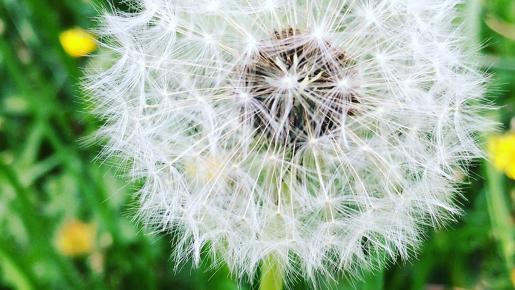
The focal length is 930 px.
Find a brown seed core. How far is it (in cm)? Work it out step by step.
Position in the image: (297, 88)
Edge pixels: (250, 63), (351, 114)
Size in pixels = √((351 − 250)² + (114 − 63)²) = 113 px
True size ≈ 1.3 cm
Depth = focal length × true size ÷ size in pixels = 930 × 1.3 ÷ 113 = 10.7 cm
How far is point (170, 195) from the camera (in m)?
0.109
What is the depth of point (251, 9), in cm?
11.8
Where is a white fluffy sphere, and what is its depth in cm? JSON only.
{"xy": [289, 91], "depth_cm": 10.7}
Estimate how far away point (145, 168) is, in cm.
11.1
